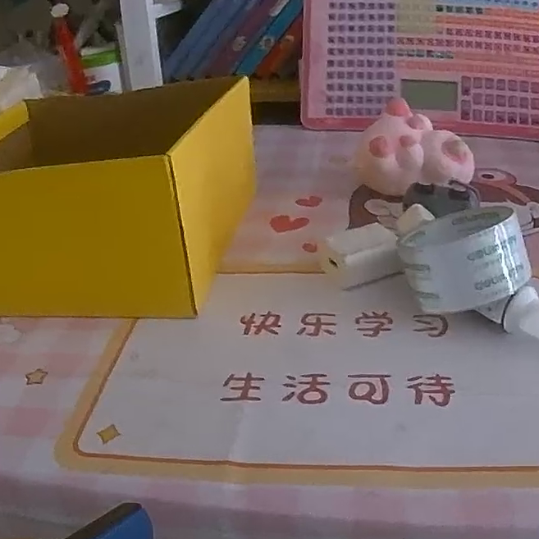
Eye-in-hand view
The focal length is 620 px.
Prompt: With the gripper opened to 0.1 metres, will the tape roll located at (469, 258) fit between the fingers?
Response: yes

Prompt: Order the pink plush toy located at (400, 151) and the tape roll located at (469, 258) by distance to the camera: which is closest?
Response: the tape roll

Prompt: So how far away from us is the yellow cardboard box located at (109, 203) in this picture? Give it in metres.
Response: approximately 0.36 metres

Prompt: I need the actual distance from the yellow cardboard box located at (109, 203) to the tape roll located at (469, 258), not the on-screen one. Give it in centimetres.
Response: approximately 23 centimetres

